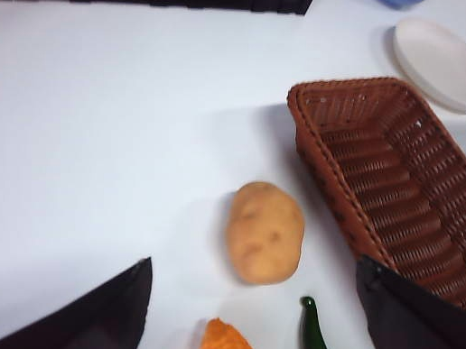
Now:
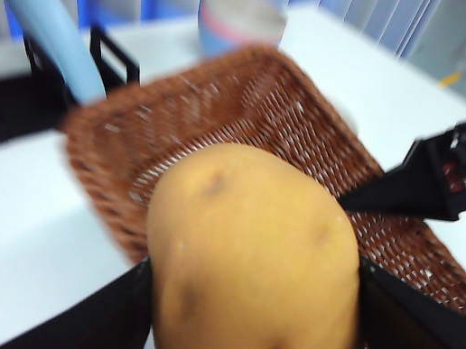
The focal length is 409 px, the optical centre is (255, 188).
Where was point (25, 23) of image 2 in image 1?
out of view
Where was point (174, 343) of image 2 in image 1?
moved
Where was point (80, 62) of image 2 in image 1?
out of view
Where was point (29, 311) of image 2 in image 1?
[220, 146]
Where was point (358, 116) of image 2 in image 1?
out of view
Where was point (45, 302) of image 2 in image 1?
[232, 143]
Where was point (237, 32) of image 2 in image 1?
out of view
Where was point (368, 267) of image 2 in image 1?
on the gripper
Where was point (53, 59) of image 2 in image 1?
out of view
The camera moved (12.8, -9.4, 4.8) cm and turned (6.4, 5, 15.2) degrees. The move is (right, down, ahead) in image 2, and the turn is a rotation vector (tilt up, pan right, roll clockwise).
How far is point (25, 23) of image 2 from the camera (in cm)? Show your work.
Match in image 1: out of view, so can't triangulate
Depth ~ 45.4 cm
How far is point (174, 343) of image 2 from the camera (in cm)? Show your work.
Match in image 1: it moved, so can't triangulate
Depth ~ 10.2 cm
